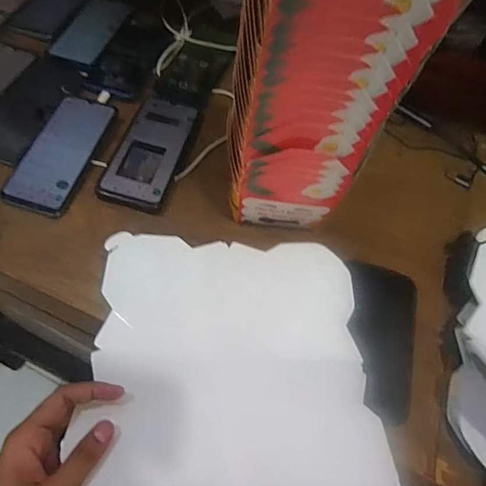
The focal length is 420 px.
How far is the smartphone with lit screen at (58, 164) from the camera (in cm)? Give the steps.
Opposite edges: (87, 99), (29, 209)
True size ≈ 14.6 cm
Size in the image = √((87 - 29)² + (209 - 99)²) = 124 px
Distance = focal length × true size / size in the image = 420 × 14.6 / 124 = 49.5 cm
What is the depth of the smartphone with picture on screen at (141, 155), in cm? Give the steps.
Opposite edges: (171, 102), (125, 205)
True size ≈ 13.6 cm
Size in the image = √((171 - 125)² + (205 - 102)²) = 113 px
Distance = focal length × true size / size in the image = 420 × 13.6 / 113 = 50.5 cm
